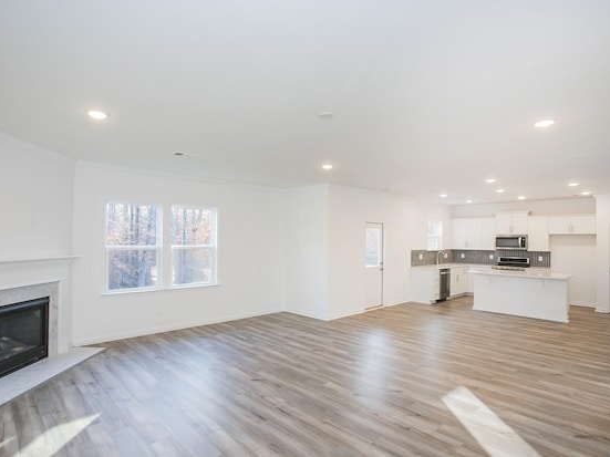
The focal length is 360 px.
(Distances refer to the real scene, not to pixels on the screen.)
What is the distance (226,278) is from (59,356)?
2.89m

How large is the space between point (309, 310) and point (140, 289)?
3.23 metres

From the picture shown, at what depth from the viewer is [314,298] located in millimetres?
7276

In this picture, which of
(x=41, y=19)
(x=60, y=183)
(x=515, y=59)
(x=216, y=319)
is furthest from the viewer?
(x=216, y=319)

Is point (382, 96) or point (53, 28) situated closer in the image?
point (53, 28)

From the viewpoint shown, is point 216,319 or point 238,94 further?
point 216,319

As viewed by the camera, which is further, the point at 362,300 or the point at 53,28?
the point at 362,300

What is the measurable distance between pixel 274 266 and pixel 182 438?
16.2 ft

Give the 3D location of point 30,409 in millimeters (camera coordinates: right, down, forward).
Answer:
(-2497, 1650, 3247)

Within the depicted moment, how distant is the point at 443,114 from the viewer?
10.5ft

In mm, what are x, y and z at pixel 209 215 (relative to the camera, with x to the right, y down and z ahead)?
(-1783, -248, 6753)

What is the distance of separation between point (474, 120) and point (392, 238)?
553cm

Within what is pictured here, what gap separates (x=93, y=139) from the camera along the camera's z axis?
13.3ft

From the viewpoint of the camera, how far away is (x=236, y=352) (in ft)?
16.3

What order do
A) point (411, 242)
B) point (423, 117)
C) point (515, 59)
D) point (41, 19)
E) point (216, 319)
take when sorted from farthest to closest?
point (411, 242) → point (216, 319) → point (423, 117) → point (515, 59) → point (41, 19)

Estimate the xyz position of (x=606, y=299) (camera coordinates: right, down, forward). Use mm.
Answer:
(6647, 1566, 8199)

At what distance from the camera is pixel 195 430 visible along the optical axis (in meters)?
2.94

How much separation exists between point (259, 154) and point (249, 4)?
9.55ft

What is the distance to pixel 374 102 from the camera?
2893 mm

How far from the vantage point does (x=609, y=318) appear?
7.60 metres

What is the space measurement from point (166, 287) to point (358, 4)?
545 centimetres

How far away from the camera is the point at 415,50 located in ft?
6.95

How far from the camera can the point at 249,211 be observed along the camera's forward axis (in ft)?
23.7
